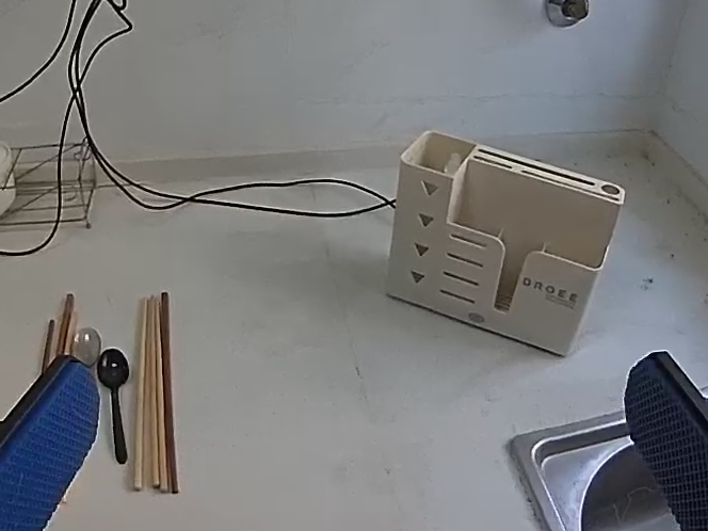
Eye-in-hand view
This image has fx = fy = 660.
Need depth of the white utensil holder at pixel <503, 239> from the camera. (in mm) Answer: 635
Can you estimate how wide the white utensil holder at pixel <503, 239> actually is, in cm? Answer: 20.4
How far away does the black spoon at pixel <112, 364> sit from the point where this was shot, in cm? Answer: 57.2
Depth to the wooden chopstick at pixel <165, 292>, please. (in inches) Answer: 27.1
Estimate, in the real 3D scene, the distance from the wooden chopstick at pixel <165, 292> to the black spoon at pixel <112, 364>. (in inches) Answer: 5.1
